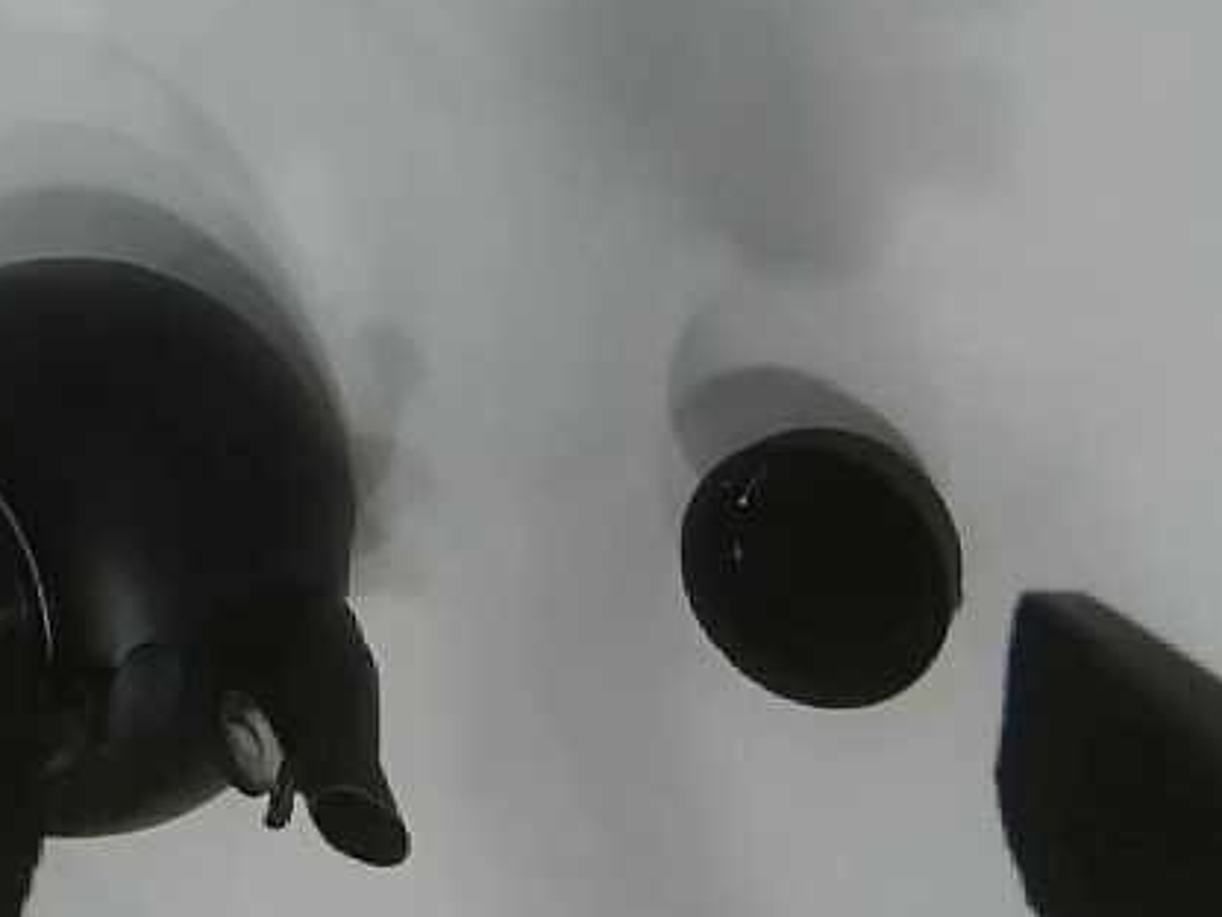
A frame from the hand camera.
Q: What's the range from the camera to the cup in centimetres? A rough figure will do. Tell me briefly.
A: Looks like 31 cm.
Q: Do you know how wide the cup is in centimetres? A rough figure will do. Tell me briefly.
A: Maybe 6 cm.
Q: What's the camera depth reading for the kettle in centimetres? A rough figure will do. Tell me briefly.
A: Around 29 cm.
